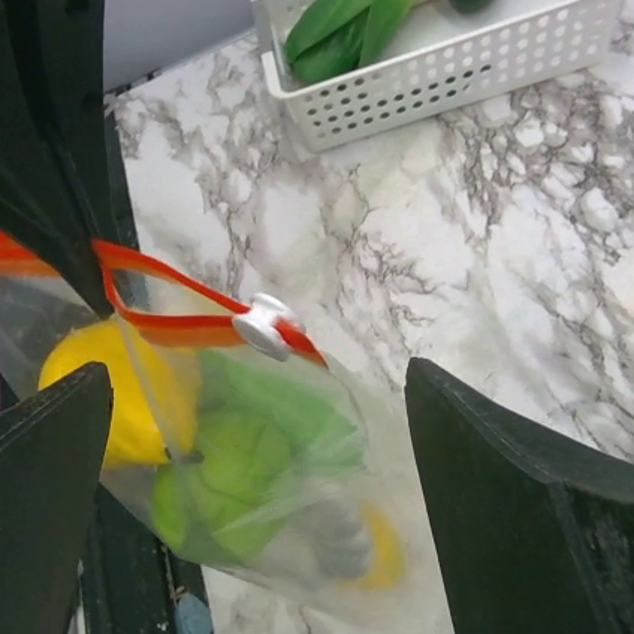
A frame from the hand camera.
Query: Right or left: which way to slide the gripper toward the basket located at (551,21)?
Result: Right
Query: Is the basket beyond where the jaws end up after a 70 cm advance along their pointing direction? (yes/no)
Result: No
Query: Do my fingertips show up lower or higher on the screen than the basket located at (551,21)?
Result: Lower
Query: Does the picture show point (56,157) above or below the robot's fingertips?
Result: Above
